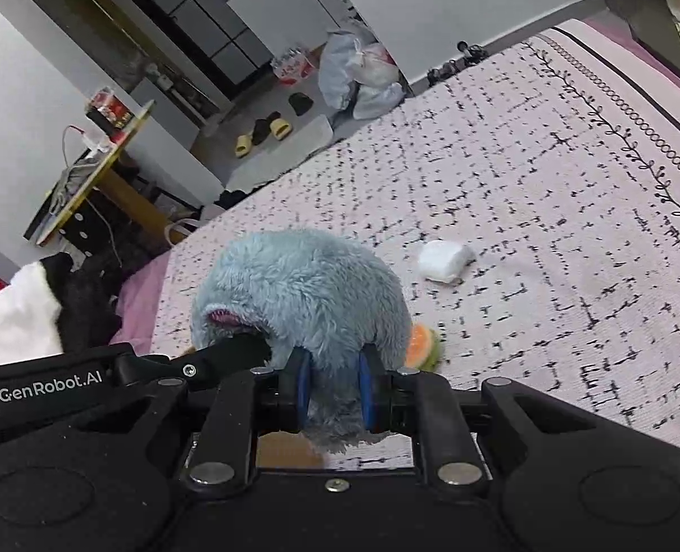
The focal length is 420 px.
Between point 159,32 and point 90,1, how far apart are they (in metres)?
0.699

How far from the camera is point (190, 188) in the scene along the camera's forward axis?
77.84 inches

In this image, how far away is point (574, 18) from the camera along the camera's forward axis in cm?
121.2

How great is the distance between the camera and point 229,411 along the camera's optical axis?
0.250 feet

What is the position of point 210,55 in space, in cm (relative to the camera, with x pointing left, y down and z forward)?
(107.5, -181.5, 304.1)

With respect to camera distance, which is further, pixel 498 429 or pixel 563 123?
pixel 563 123

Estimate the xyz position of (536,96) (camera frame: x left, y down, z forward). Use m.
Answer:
(-0.255, -0.229, 0.469)

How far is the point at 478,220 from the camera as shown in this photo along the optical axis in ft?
1.424

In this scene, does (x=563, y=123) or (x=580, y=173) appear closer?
(x=580, y=173)

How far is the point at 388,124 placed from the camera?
64.4cm

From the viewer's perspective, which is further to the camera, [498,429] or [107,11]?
[107,11]

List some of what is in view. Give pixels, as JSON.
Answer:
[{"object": "burger plush", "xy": [421, 347]}]

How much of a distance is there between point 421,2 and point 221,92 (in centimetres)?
242.7

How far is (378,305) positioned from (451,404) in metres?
0.057

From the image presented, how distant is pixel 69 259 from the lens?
0.856 meters

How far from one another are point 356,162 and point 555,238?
369 mm

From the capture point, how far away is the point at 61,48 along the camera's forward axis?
1.444 meters

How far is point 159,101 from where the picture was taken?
2814 millimetres
